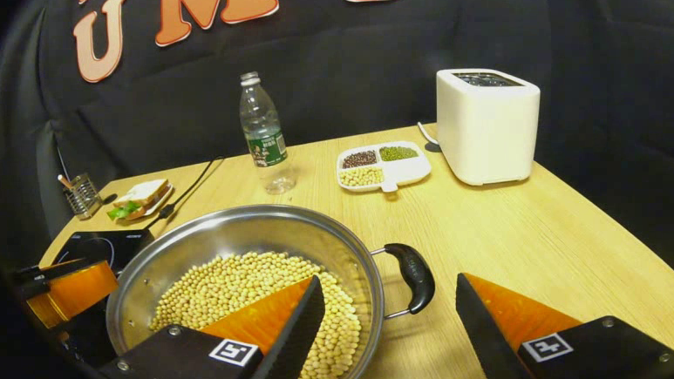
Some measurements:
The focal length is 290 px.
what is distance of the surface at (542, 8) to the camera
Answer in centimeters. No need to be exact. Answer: 45 cm
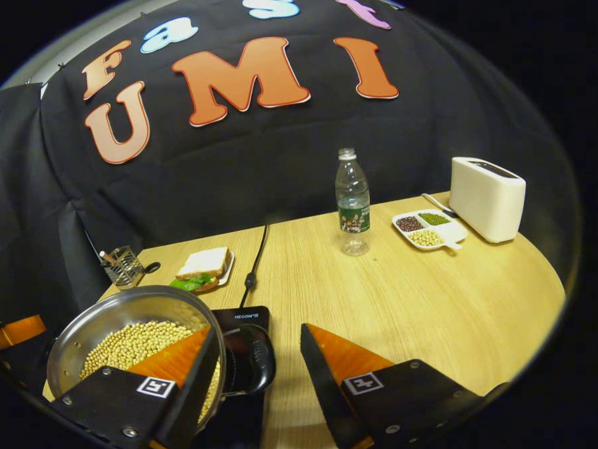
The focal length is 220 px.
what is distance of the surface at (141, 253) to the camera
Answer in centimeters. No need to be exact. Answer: 54 cm
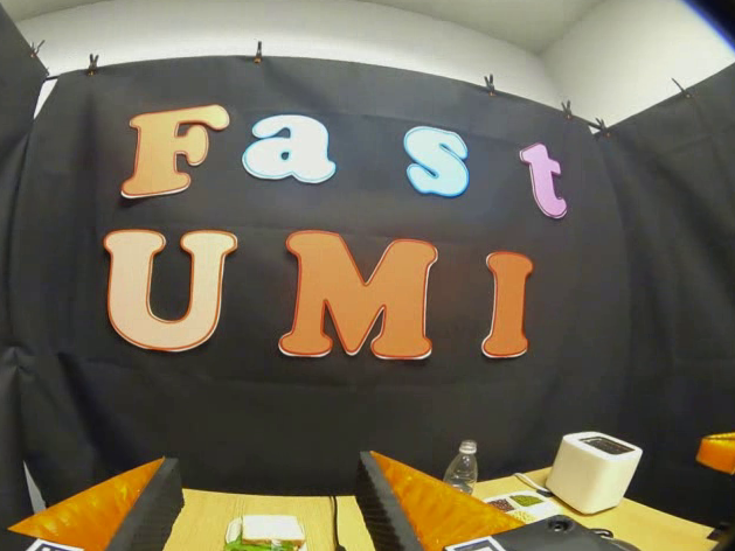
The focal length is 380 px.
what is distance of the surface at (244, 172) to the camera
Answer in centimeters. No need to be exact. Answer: 82 cm
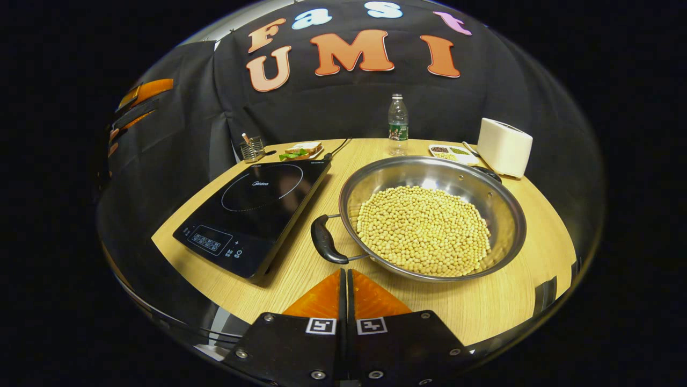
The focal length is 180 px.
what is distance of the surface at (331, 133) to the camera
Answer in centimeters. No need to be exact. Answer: 77 cm
